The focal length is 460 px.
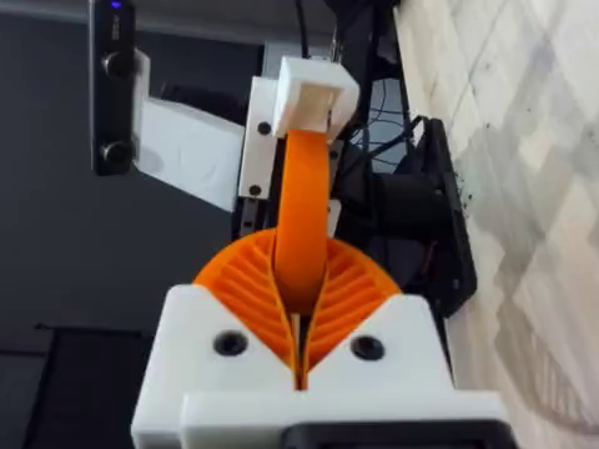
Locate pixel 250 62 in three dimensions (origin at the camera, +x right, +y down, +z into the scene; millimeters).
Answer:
(-349, -1141, 3192)

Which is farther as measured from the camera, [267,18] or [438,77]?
[267,18]

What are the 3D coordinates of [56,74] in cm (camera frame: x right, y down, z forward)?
(-151.2, -93.8, 278.3)

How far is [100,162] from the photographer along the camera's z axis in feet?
1.087

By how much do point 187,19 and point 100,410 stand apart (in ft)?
8.618

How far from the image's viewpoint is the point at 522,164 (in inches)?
12.70

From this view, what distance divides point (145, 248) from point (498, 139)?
84.20 inches

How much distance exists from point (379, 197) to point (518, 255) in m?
0.126

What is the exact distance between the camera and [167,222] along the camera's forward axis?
236.7 centimetres

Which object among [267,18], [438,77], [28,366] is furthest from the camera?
[267,18]

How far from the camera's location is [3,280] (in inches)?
83.64

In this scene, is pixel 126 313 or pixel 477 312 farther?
pixel 126 313

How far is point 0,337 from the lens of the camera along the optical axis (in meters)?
1.993

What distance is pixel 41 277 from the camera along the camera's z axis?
7.050 feet

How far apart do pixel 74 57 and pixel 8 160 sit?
2.786ft

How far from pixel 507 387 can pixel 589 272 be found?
0.359 ft

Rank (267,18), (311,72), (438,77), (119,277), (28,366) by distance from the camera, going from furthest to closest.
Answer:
1. (267,18)
2. (119,277)
3. (28,366)
4. (438,77)
5. (311,72)

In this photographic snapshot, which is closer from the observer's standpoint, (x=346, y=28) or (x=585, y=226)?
(x=585, y=226)

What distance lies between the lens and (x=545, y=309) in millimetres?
285

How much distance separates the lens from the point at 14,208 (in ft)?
7.587

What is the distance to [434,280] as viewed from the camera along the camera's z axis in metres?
0.424

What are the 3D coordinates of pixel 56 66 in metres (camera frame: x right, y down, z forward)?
(-1.529, -0.996, 2.813)

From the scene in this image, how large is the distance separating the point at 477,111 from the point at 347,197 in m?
0.136
